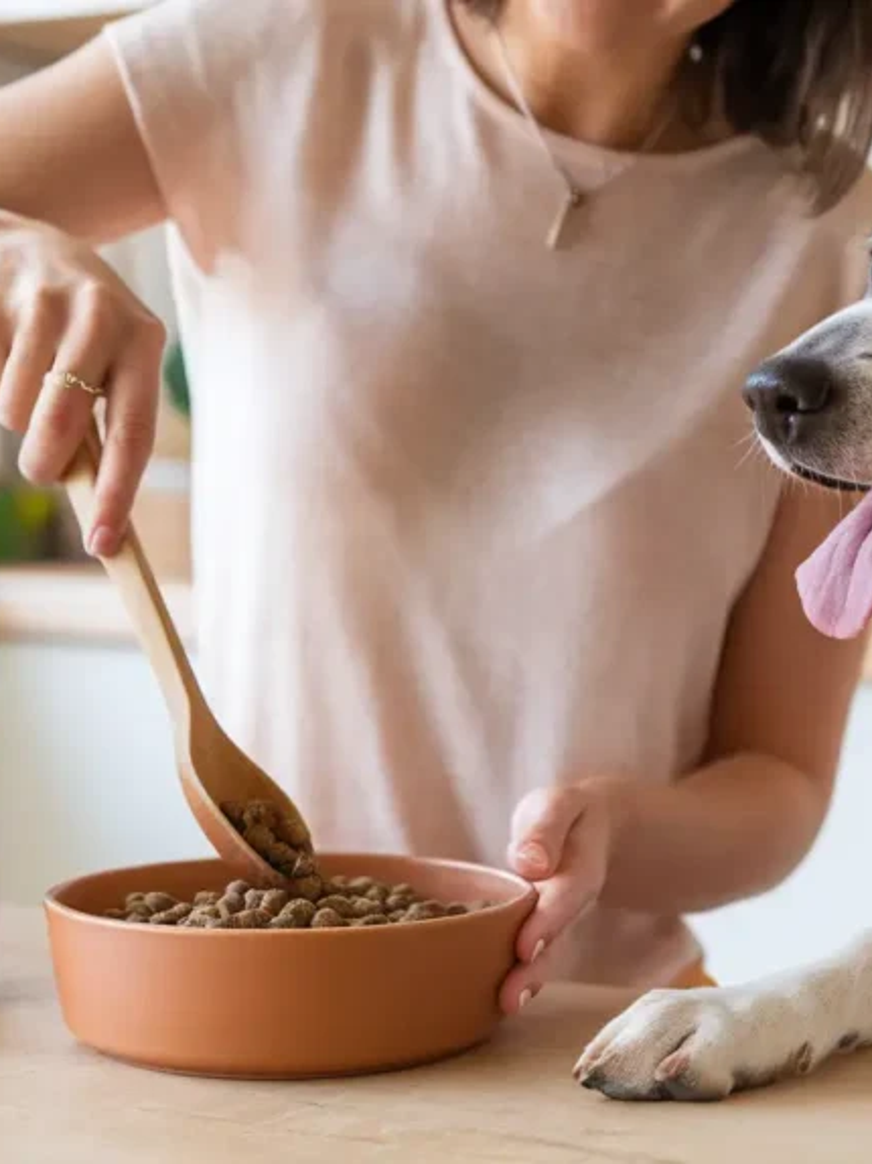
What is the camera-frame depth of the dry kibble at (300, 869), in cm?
103.6
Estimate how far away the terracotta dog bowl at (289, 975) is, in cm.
94.4
